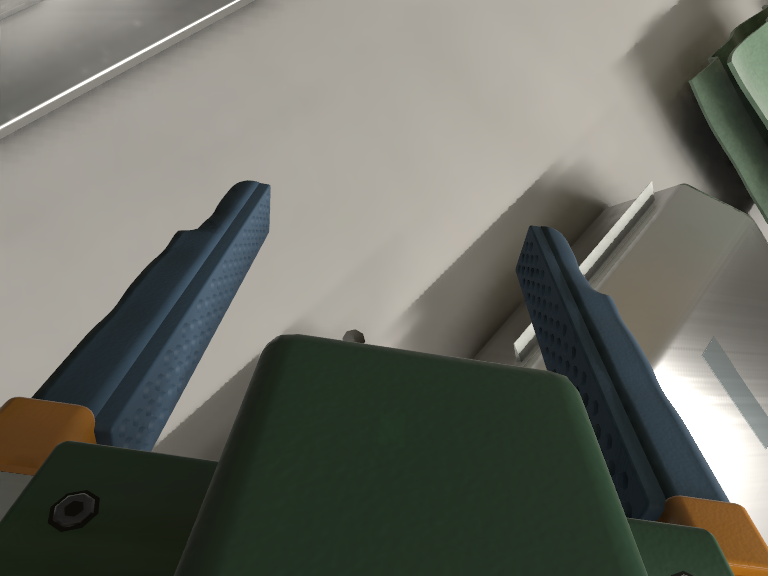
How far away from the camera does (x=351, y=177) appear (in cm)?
45.8

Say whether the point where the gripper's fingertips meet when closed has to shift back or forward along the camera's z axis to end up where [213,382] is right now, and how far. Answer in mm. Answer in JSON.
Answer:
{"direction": "forward", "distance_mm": 223}

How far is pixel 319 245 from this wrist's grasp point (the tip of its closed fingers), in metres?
0.277

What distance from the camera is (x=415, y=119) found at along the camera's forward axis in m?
0.493

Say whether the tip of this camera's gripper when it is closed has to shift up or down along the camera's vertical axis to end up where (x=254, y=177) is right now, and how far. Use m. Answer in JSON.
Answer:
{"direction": "up", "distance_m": 0.070}

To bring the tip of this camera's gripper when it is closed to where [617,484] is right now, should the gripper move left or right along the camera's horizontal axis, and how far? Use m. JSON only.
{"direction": "right", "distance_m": 0.035}

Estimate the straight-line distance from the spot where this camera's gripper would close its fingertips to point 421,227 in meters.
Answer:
0.317

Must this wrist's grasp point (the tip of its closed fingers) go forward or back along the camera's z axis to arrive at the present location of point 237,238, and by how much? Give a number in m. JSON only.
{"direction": "back", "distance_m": 0.036}

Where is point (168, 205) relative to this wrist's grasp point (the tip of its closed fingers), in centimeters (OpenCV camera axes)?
(-16.6, -4.3, 22.5)

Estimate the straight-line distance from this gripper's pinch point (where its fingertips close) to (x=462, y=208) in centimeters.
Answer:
34.8

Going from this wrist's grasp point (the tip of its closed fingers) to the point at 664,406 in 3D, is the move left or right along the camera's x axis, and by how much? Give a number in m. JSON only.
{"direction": "right", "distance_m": 0.049}

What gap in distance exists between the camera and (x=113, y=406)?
81mm

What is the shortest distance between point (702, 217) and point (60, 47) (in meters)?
0.536

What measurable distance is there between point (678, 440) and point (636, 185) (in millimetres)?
590

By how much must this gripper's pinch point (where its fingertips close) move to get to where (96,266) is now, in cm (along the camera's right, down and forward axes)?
(-20.6, 0.4, 20.0)

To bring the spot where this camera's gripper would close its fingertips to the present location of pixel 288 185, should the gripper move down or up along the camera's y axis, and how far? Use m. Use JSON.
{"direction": "up", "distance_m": 0.066}

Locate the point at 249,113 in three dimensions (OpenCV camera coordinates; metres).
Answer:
(-0.110, -0.142, 0.427)

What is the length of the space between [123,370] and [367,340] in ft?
1.187

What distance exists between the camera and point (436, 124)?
50.2cm

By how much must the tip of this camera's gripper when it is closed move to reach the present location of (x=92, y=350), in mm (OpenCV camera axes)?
(-54, 30, -78)
